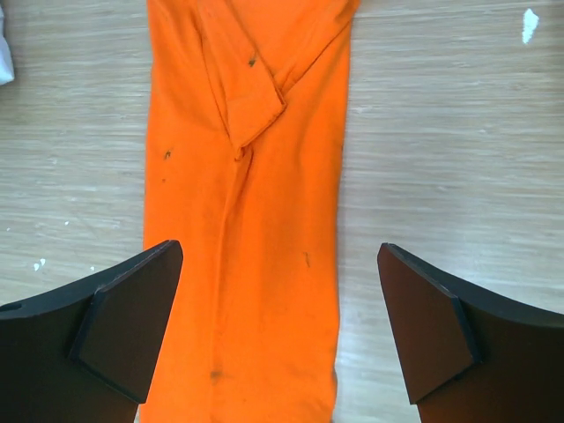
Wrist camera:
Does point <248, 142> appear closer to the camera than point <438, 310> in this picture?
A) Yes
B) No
B)
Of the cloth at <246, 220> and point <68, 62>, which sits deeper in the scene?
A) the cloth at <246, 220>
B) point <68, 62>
B)
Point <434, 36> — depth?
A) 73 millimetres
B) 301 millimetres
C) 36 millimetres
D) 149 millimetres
B)
